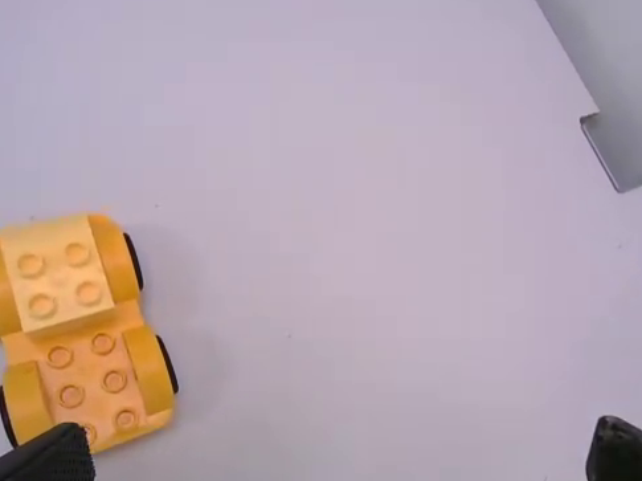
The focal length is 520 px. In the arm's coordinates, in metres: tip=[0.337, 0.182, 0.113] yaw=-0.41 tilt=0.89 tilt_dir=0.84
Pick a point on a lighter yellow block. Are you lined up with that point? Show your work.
Lighter yellow block: at (57, 273)
Where the gripper would land if lowered straight down: (216, 460)
Gap right in the picture ≈ -0.069 m
Gap up in the picture ≈ 0.064 m
Picture right, in the arm's axes = (cos(yaw), sin(yaw)) = (cos(-0.41), sin(-0.41)) = (0.917, -0.399)
Picture up, in the arm's axes = (-sin(yaw), cos(yaw)) = (0.399, 0.917)
Move = gap right × picture right + gap up × picture up = -0.069 × (0.917, -0.399) + 0.064 × (0.399, 0.917) = (-0.038, 0.086) m
Target = tip + move = (0.337, 0.182) + (-0.038, 0.086) = (0.299, 0.268) m
Length of the move = √((-0.038)² + 0.086²) = 0.094 m
Lined up (within 0.02 m)? 0.094 ≥ 0.02, so no
